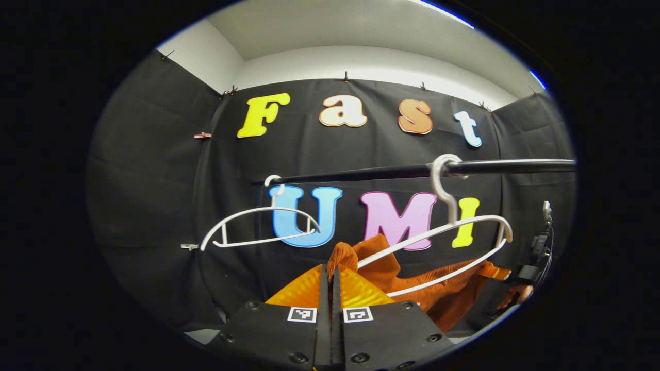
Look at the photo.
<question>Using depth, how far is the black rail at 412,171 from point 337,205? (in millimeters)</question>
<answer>534 millimeters</answer>
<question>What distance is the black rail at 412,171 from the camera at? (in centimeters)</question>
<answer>18.7 centimeters</answer>
